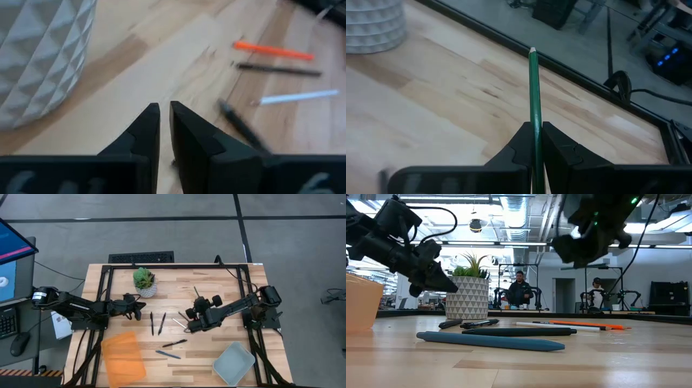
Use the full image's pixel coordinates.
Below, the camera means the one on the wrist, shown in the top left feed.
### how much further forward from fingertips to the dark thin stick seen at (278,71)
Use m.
The dark thin stick seen at (278,71): 0.196 m.

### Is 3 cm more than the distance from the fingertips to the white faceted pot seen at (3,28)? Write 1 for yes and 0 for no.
0

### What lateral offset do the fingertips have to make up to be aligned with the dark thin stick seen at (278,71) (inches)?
Probably 7.0 in to the right.

